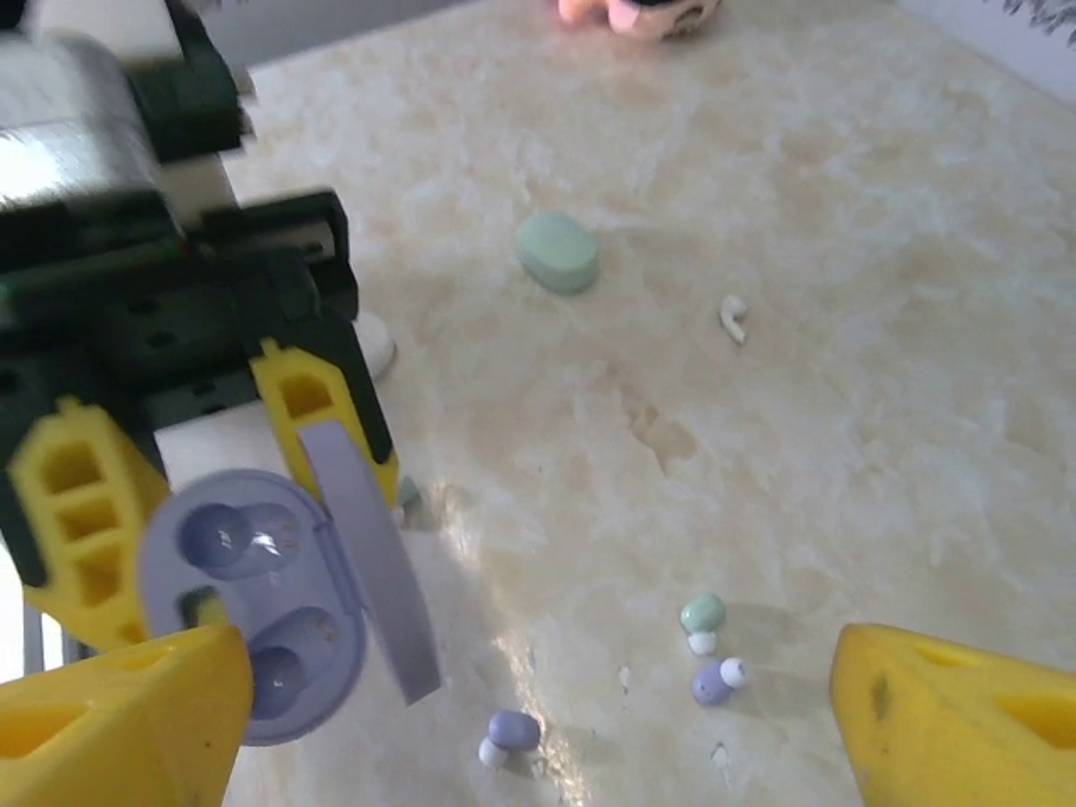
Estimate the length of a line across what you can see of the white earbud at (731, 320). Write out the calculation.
Actual size ≈ 2.8 cm
Edge pixels: (731, 338), (733, 294)
Apparent size = √((733 − 731)² + (338 − 294)²) = 44 px
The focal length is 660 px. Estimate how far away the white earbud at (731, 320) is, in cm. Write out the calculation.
Depth = focal length × actual size / apparent size = 660 × 2.8 / 44 = 42.0 cm
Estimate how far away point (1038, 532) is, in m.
0.324
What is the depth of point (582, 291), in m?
0.431
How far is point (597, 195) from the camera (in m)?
0.481
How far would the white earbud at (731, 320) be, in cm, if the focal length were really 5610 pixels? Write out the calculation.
Depth = focal length × actual size / apparent size = 5610 × 2.8 / 44 = 357.0 cm
